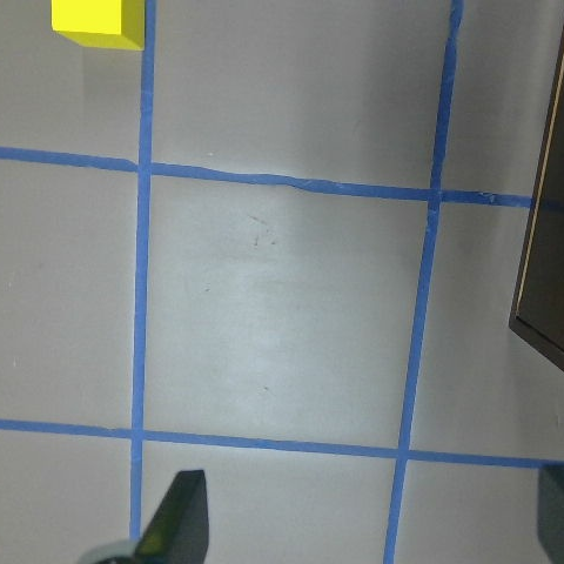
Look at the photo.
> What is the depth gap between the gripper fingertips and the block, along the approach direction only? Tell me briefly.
Around 239 mm to go.
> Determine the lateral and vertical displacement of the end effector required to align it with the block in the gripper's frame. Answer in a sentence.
Go 165 mm to the left and 211 mm up.
